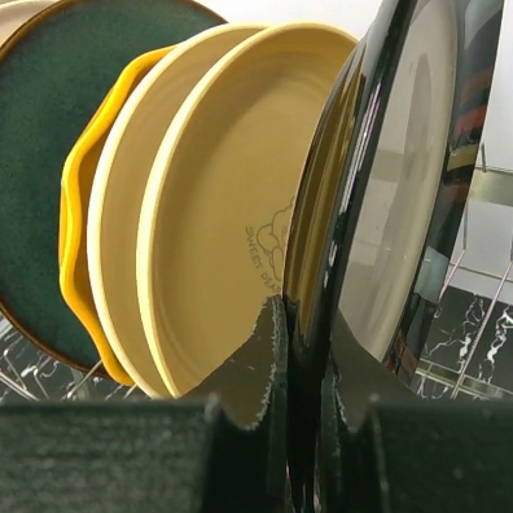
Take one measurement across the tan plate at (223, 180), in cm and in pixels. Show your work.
Physical size ≈ 14.6 cm
Edge pixels: (168, 384), (278, 26)
Apparent size = √((278 − 168)² + (384 − 26)²) = 375 px
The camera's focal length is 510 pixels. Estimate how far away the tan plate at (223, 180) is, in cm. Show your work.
Depth = focal length × physical size ÷ apparent size = 510 × 14.6 ÷ 375 = 19.9 cm
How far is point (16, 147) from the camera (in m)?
0.229
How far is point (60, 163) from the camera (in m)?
0.251
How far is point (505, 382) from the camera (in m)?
0.598
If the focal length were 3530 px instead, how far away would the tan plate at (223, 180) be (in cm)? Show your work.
Depth = focal length × physical size ÷ apparent size = 3530 × 14.6 ÷ 375 = 137.4 cm
